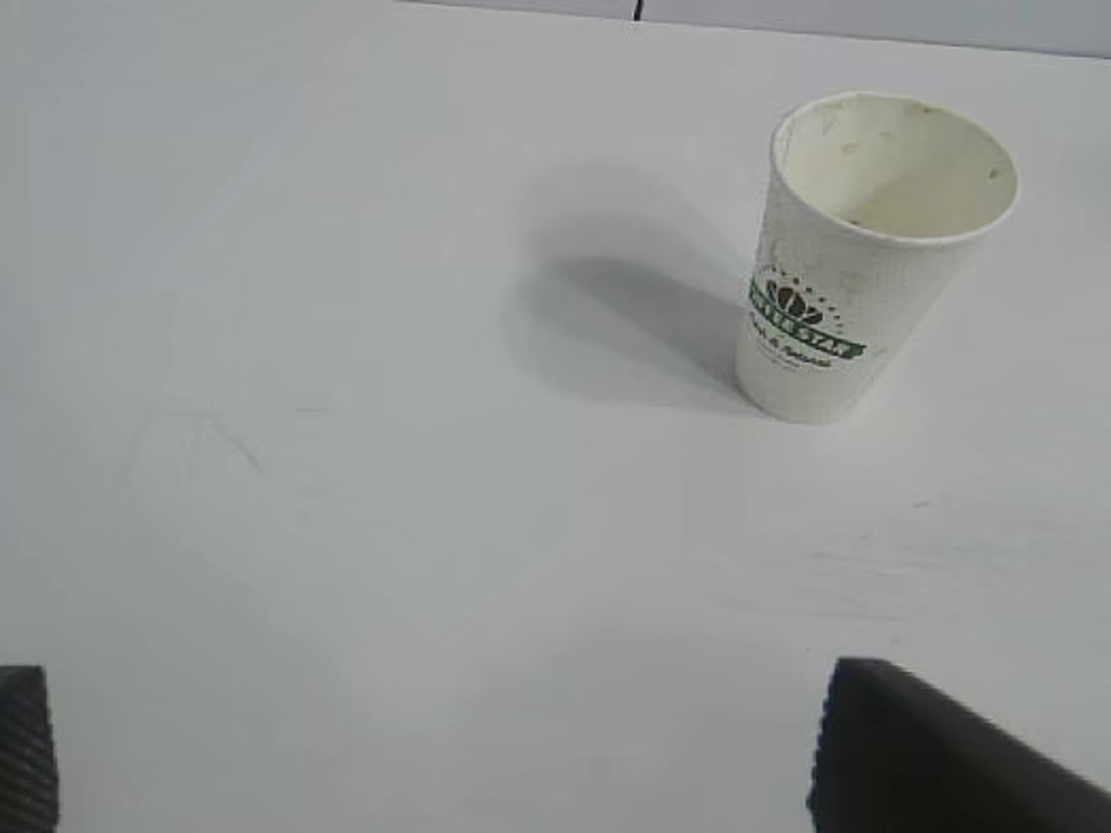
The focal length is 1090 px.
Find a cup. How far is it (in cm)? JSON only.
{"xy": [887, 189], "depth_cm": 45.6}
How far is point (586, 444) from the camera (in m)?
0.476
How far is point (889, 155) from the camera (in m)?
0.448
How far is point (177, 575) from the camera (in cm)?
43.2
